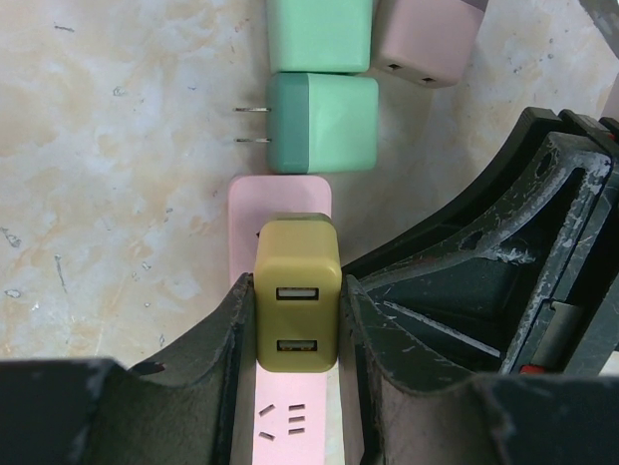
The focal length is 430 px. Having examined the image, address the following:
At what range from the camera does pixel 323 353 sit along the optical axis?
0.434ft

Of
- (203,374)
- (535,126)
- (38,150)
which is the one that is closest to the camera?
(203,374)

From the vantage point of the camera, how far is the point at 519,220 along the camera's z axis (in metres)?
0.128

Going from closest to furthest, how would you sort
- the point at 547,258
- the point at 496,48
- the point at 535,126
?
1. the point at 547,258
2. the point at 535,126
3. the point at 496,48

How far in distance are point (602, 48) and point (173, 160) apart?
0.233 metres

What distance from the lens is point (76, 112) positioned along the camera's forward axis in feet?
0.588

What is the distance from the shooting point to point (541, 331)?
0.143m

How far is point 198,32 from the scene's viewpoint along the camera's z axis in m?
0.184

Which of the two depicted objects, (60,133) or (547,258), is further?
(60,133)

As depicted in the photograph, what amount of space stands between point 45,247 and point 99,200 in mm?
32

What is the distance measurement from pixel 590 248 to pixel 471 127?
0.115 metres

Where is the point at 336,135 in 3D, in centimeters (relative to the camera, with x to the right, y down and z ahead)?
(1.1, -4.1, 18.1)

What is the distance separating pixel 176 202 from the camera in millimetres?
197

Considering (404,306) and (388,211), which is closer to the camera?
(404,306)

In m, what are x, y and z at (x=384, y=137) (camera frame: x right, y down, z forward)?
(0.037, -0.047, 0.214)

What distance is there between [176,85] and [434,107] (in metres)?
0.125

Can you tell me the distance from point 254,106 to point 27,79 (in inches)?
3.71

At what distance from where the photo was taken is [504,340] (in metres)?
0.153

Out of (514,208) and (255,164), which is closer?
(514,208)

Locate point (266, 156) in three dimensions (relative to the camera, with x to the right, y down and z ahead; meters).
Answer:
(-0.020, -0.035, 0.198)

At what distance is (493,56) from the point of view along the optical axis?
219 mm

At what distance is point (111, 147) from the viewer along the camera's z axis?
0.185m

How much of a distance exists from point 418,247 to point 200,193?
0.329ft
